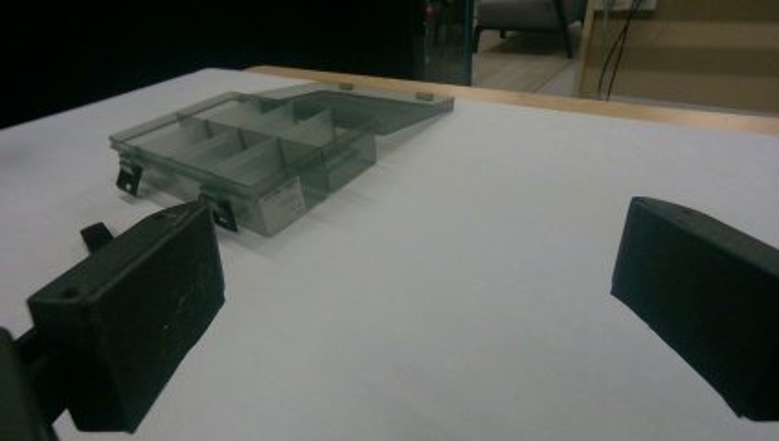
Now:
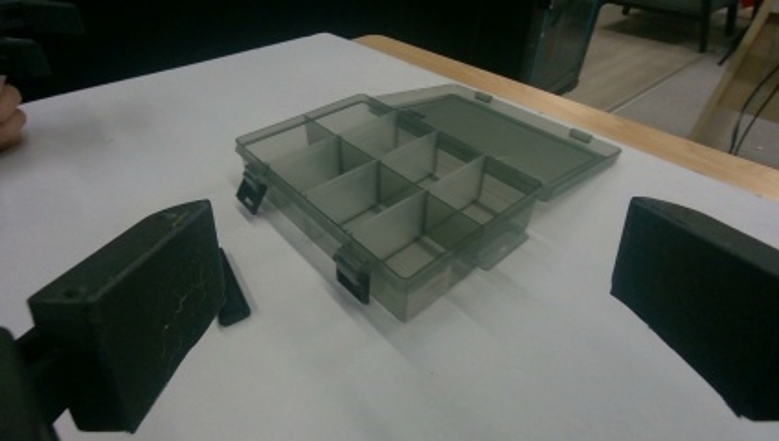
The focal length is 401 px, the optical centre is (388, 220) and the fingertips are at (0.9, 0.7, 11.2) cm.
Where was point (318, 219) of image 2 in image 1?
[183, 172]
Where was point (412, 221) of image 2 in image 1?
[272, 161]
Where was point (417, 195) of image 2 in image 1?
[270, 141]
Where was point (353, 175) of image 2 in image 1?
[218, 141]
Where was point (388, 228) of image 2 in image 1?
[248, 170]
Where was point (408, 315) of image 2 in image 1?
[270, 228]
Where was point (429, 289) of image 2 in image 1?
[282, 203]
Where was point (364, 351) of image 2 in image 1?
[234, 263]
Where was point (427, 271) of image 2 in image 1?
[271, 180]
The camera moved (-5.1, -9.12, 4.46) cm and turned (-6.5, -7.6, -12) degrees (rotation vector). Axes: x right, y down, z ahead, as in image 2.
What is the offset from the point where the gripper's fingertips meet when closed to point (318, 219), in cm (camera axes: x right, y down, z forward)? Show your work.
Same point in image 1: (183, 172)
Lens distortion: small
With the camera's turn undone = (183, 172) rotated by (6.5, 7.6, 12) degrees = (260, 94)
Disparity in y = 94 − 219 = -125 px
Pixels from centre = 94 − 220 = -126 px
Depth = (focal length × move down − pixels from centre × move ahead) / disparity = (401 × (-9.12) − (-126) × 4.46) / (-125) = (-3657.12 − (-561.96)) / (-125) = -3095.16 / (-125) = 24.8 cm
Right of the camera = (x − centre x) × depth / focal length = (318 − 388) × 24.8 / 401 = -4.3 cm
Down from the camera = (y − centre y) × depth / focal length = (219 − 220) × 24.8 / 401 = -0.1 cm
From the fingertips = (right, down, depth) − fingertips = (-4.3, -0.1, 24.8) − (0.9, 0.7, 11.2) = (-5.2, -0.8, 13.6) cm
Would the fingertips close on that exact spot? no
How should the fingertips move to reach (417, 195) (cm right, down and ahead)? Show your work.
Same point in image 1: (270, 141)
Lens distortion: small
With the camera's turn undone = (270, 141) rotated by (6.5, 7.6, 12) degrees = (346, 78)
Disparity in y = 78 − 195 = -117 px
Pixels from centre = 78 − 220 = -142 px
Depth = (focal length × move down − pixels from centre × move ahead) / disparity = (401 × (-9.12) − (-142) × 4.46) / (-117) = (-3657.12 − (-633.32)) / (-117) = -3023.8 / (-117) = 25.8 cm
Right of the camera = (x − centre x) × depth / focal length = (417 − 388) × 25.8 / 401 = 1.9 cm
Down from the camera = (y − centre y) × depth / focal length = (195 − 220) × 25.8 / 401 = -1.6 cm
From the fingertips = (right, down, depth) − fingertips = (1.9, -1.6, 25.8) − (0.9, 0.7, 11.2) = (1.0, -2.3, 14.6) cm
Would the fingertips close on that exact spot? no
